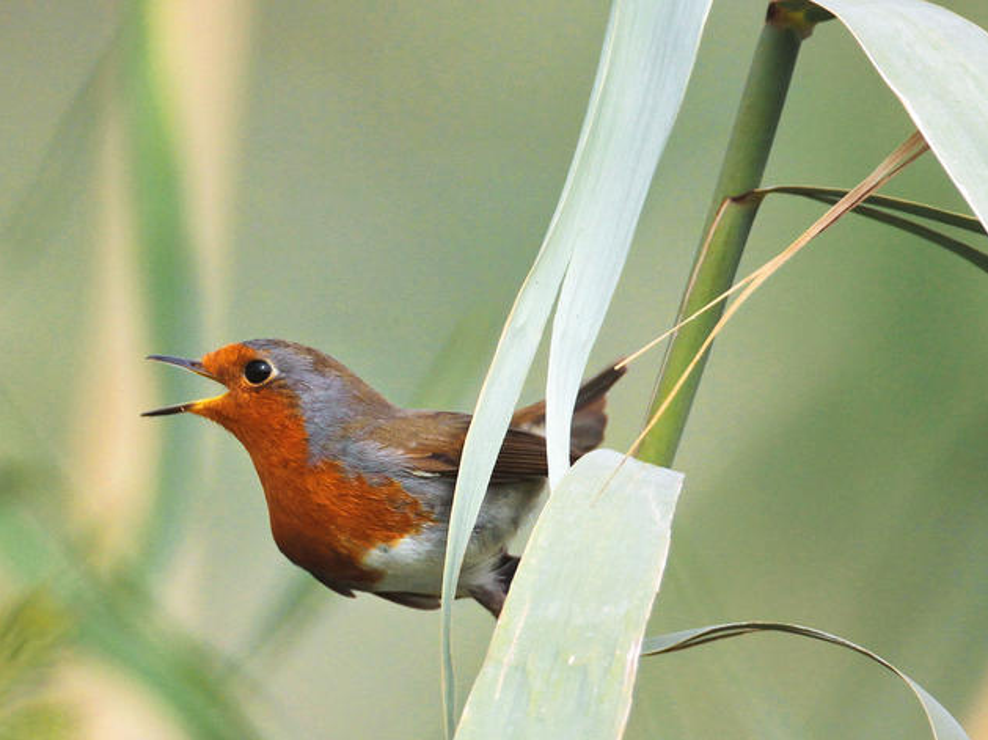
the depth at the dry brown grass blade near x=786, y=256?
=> 19.1 inches from the camera.
